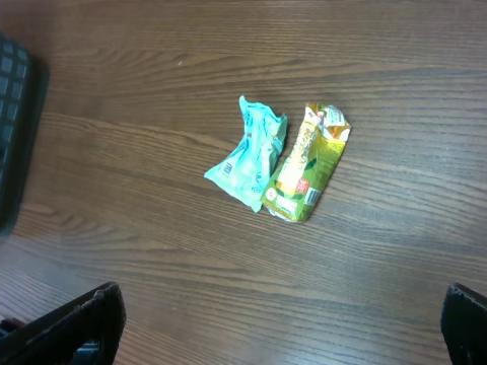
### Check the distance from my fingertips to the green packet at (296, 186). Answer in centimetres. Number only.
27.5

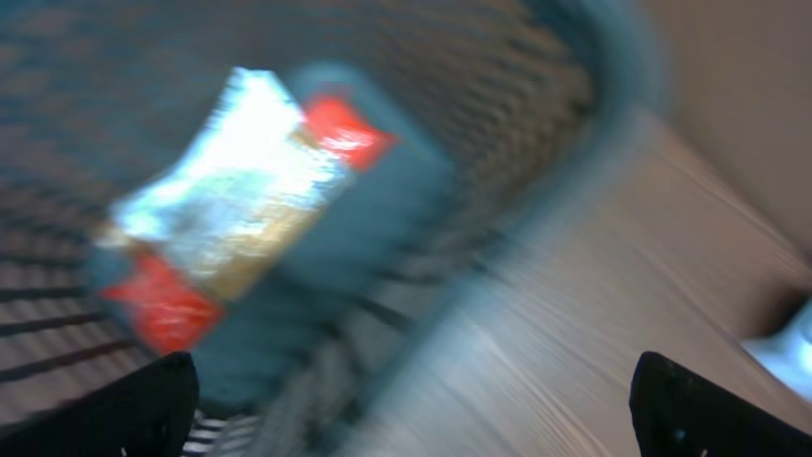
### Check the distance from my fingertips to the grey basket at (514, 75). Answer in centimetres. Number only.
27.6

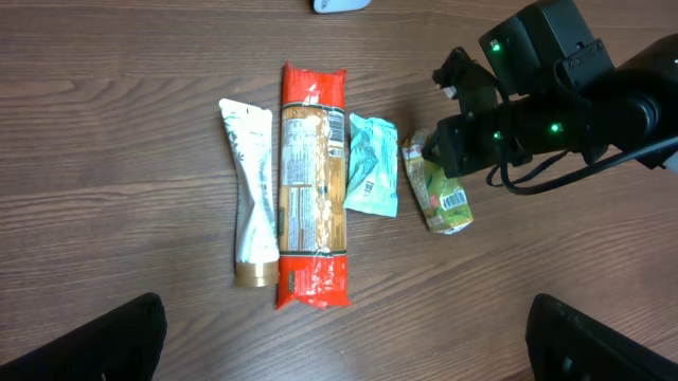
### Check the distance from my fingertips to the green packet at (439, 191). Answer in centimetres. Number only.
38.6

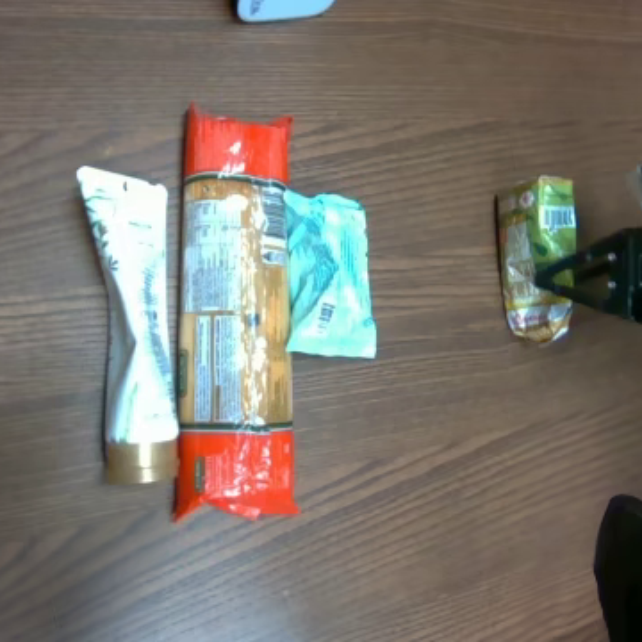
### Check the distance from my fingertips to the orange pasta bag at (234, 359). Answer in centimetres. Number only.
31.3

